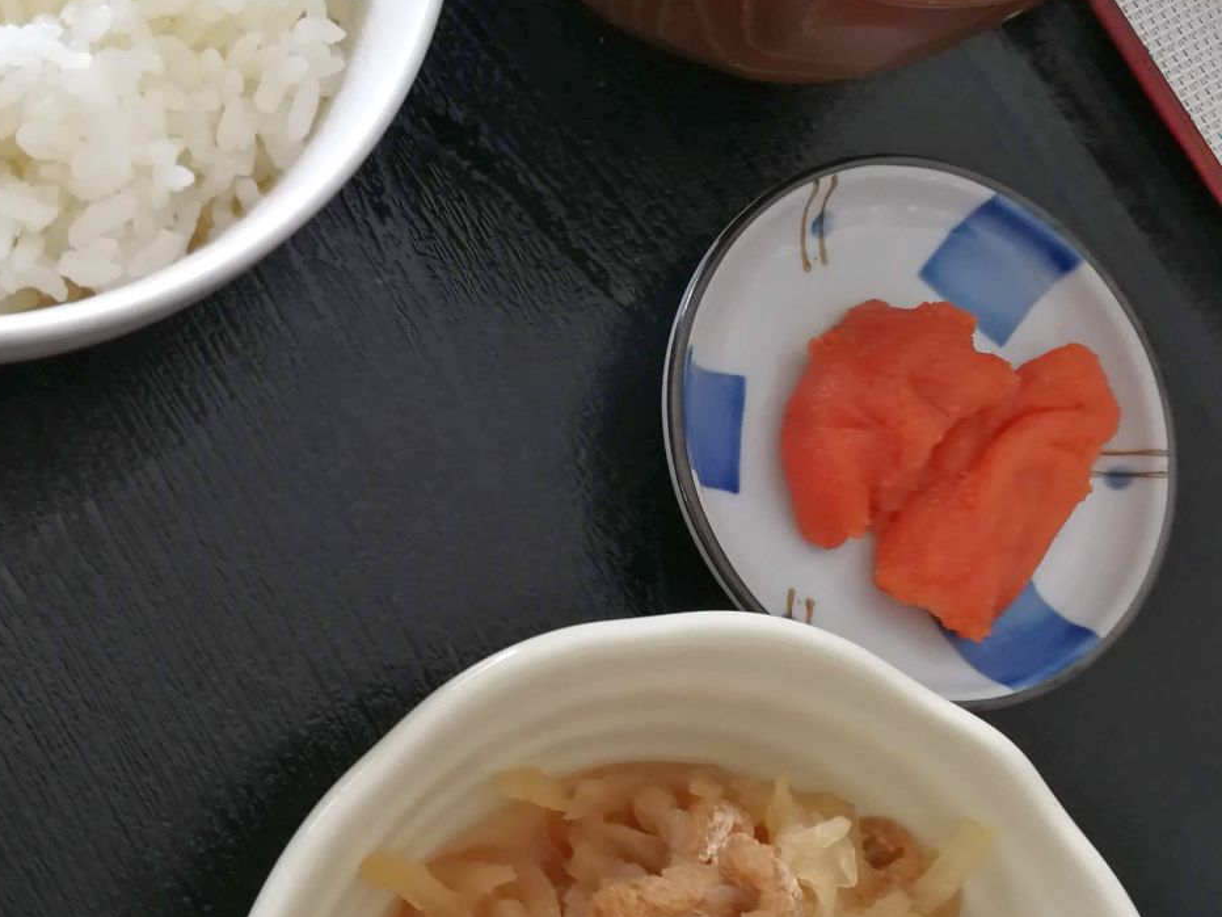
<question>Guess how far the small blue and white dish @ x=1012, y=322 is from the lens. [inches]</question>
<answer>Roughly 15 inches.</answer>
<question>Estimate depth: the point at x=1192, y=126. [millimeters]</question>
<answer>Roughly 382 millimeters.</answer>
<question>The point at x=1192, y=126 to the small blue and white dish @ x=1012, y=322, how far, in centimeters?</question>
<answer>Roughly 5 centimeters.</answer>
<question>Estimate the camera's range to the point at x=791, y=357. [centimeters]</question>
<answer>Roughly 36 centimeters.</answer>
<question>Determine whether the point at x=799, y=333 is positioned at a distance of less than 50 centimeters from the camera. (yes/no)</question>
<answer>Yes.</answer>
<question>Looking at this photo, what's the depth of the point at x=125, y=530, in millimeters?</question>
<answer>Roughly 331 millimeters.</answer>
